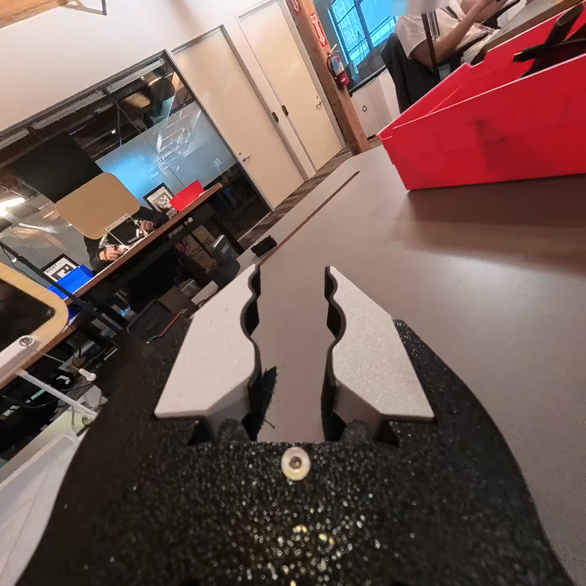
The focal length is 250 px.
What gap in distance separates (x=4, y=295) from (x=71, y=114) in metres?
3.939

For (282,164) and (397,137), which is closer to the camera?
(397,137)

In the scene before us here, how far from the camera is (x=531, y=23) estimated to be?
1058 millimetres

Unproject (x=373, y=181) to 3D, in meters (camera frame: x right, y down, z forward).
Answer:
(0.178, -0.248, 0.544)

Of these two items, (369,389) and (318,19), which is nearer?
(369,389)

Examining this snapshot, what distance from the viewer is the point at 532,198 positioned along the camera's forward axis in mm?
249

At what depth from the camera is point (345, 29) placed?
4289mm

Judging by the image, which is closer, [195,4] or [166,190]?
[166,190]

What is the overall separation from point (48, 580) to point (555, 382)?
213 mm

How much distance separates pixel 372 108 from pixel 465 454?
5.007m

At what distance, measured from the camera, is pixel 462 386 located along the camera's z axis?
6.9cm

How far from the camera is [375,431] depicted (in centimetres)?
6.5

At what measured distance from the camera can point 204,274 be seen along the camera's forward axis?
2244 mm

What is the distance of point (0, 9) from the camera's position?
2.351m

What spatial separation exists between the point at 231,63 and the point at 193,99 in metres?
0.840

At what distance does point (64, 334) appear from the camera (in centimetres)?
133.2

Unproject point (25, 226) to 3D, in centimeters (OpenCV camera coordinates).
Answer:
(-305.2, -76.4, 280.5)

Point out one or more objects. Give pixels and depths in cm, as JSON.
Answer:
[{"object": "grey table", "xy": [444, 285], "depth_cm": 23.2}, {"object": "small black box", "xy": [263, 245], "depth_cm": 58.6}]
